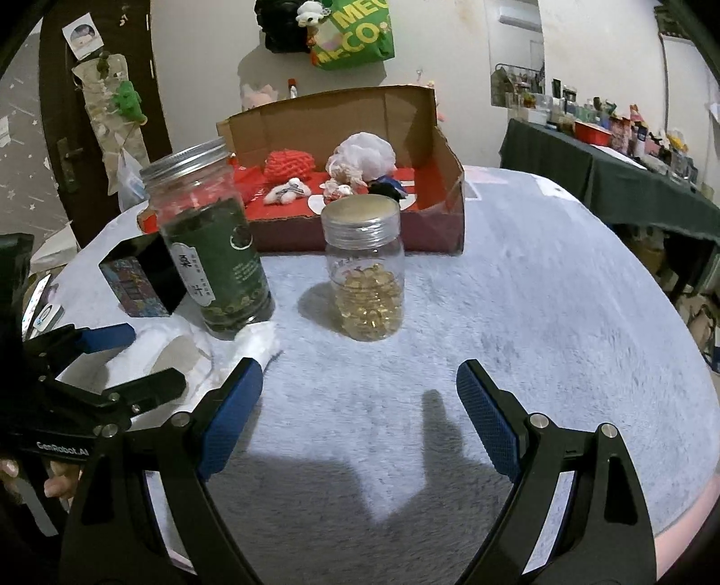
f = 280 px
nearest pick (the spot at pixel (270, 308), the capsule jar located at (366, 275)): the capsule jar located at (366, 275)
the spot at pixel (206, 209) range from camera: 5.1 inches
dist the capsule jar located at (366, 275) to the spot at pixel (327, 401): 2.7 inches
